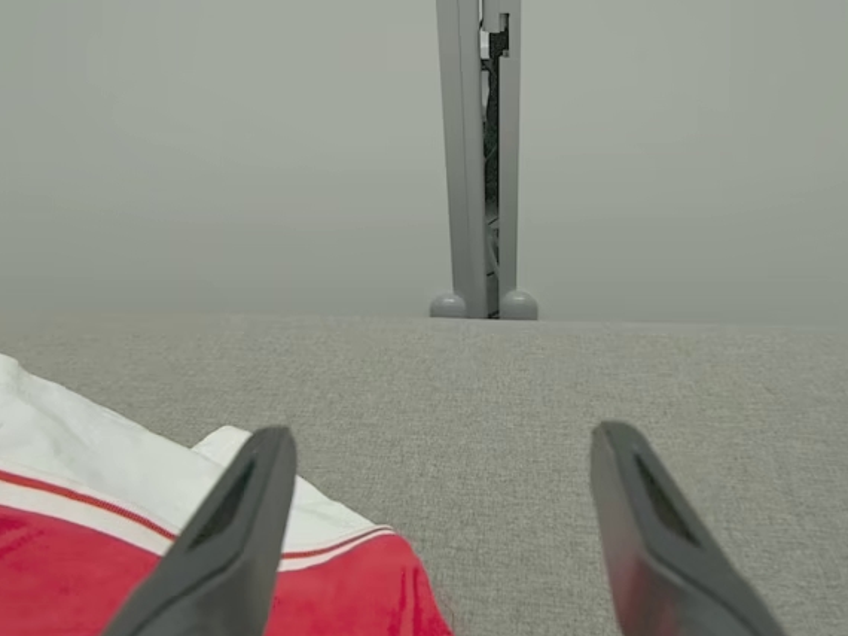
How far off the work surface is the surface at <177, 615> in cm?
15.4 centimetres
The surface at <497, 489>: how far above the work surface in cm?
0.0 centimetres
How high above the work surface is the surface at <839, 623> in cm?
0.0 centimetres
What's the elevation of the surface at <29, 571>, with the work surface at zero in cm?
5.9 centimetres
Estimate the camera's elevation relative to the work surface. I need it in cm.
21.2 centimetres
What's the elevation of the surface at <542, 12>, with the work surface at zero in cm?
14.7 centimetres
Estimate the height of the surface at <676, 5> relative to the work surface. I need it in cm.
14.9 centimetres
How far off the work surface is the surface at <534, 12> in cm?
14.7 centimetres
